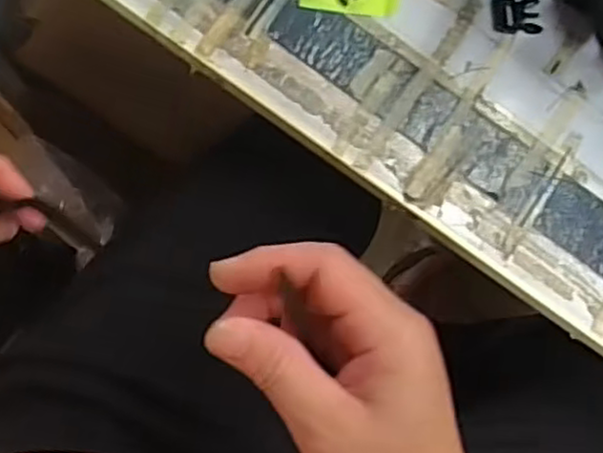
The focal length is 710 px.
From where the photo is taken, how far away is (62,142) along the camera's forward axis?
1.303m

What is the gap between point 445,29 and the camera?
1.445ft

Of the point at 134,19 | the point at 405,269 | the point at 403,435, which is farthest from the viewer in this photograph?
the point at 405,269

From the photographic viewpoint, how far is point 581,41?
1.473 feet

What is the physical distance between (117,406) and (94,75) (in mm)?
735

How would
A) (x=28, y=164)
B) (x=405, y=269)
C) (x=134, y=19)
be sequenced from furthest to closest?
1. (x=405, y=269)
2. (x=28, y=164)
3. (x=134, y=19)

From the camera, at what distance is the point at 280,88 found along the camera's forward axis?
421 millimetres

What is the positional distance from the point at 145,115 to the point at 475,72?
2.357 feet

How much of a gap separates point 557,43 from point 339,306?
0.916ft

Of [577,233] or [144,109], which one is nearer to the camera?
[577,233]

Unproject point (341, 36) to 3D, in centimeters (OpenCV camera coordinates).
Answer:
(2.3, -11.3, 42.8)

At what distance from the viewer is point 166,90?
1.056 meters

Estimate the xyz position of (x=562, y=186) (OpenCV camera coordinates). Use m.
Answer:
(0.155, -0.023, 0.432)

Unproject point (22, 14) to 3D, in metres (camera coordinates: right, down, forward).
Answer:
(-0.405, -0.307, 1.019)

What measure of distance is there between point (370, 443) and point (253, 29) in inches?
10.57

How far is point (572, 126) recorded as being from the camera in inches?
17.40

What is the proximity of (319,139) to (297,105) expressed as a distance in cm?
2.4

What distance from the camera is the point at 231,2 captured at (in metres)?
0.423

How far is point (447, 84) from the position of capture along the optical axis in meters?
0.434

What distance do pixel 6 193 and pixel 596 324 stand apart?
0.364 m

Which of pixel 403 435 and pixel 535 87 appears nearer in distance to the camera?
pixel 403 435

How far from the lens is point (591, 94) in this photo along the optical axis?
1.465 ft

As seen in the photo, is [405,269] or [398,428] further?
[405,269]
